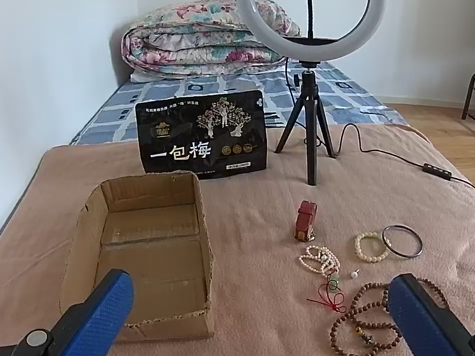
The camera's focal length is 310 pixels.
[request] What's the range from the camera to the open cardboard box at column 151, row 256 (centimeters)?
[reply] Its depth is about 40.8 centimeters.
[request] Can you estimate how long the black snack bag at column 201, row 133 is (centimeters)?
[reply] That's around 23.7 centimeters.
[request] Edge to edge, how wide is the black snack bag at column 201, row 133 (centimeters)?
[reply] Roughly 15.5 centimeters.
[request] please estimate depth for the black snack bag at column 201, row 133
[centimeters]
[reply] Close to 55.5 centimeters.
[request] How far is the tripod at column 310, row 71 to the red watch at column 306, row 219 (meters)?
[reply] The distance is about 0.278 meters.
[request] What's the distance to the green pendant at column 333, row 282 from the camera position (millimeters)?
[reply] Approximately 380 millimeters.
